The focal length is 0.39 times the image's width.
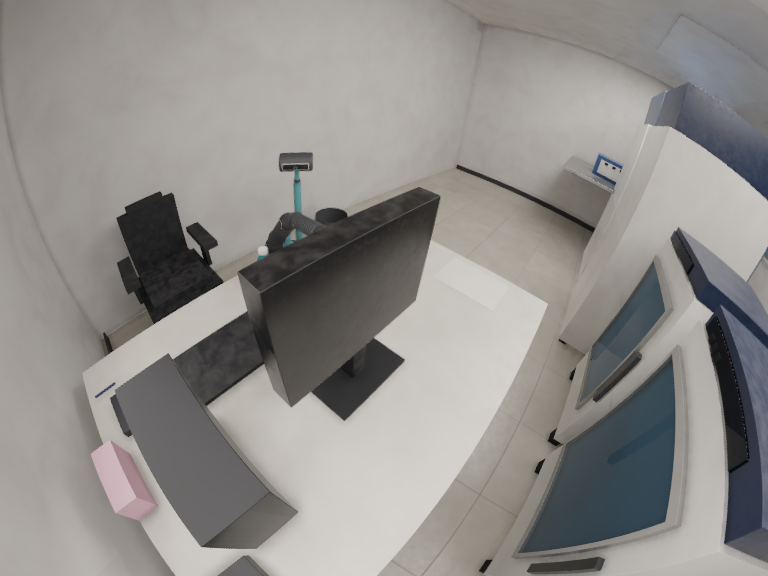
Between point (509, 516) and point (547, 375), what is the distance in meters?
1.163

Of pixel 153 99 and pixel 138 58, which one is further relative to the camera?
pixel 153 99

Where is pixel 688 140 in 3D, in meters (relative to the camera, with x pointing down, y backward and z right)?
(-0.908, -0.994, 1.874)

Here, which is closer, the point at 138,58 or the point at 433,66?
the point at 138,58

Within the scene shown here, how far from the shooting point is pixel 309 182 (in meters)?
2.978

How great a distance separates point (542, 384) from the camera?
2006 mm

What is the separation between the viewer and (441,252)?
1725 mm

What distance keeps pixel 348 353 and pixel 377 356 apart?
26.9 cm

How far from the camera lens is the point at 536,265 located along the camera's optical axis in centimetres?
324.0

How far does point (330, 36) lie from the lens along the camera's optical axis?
2082mm

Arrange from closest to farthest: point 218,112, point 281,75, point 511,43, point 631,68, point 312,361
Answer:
1. point 312,361
2. point 218,112
3. point 281,75
4. point 631,68
5. point 511,43

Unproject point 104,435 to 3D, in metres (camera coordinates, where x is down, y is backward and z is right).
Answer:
(0.536, -0.657, -1.016)

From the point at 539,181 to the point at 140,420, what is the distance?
577.1 centimetres

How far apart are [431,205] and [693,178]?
1.892m

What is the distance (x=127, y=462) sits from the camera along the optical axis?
1.907ft

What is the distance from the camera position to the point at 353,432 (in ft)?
2.925

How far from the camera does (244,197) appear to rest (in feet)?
7.979

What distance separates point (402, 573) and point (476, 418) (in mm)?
1004

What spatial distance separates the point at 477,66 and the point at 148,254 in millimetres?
5623

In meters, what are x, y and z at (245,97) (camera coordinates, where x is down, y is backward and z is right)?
(-1.523, -1.891, -1.108)

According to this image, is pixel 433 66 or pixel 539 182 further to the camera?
pixel 539 182

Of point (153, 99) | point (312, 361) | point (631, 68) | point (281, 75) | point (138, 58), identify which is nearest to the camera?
point (312, 361)

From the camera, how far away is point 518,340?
126.9 centimetres
